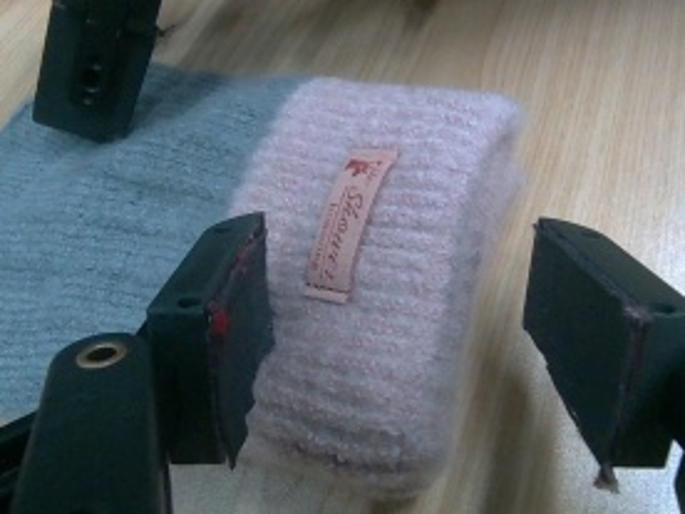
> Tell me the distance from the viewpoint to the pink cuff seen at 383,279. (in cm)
9.4
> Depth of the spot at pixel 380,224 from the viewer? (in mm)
97
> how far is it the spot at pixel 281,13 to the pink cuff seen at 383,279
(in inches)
5.4
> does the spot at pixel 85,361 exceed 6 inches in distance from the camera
No.
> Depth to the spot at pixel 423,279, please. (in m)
0.092
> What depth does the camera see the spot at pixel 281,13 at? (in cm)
19.1
